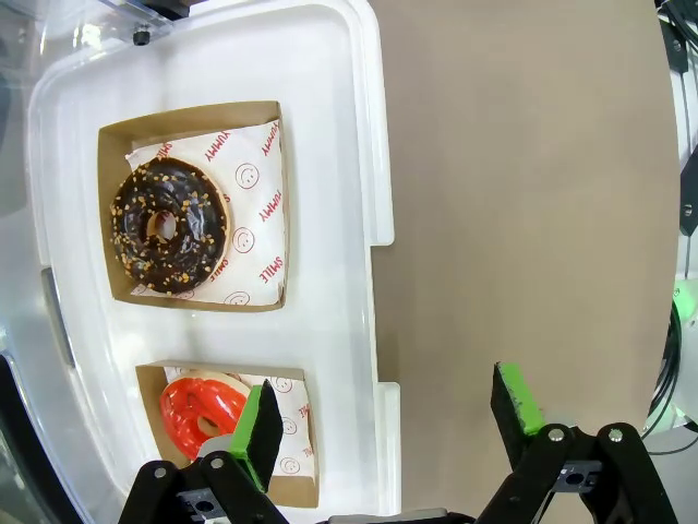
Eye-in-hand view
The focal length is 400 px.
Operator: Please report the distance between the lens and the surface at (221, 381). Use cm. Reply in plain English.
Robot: The distance between the lens and the surface at (221, 381) is 27.3 cm.
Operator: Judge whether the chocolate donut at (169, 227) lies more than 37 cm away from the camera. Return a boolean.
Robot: false
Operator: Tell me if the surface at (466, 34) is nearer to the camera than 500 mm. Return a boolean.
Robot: true
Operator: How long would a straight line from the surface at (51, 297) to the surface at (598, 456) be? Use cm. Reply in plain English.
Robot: A straight line from the surface at (51, 297) to the surface at (598, 456) would be 40.0 cm long.
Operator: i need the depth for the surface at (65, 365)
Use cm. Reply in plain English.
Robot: The surface at (65, 365) appears at a camera distance of 30.3 cm.
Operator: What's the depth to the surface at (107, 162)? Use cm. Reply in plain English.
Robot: The distance from the camera to the surface at (107, 162) is 24.6 cm.
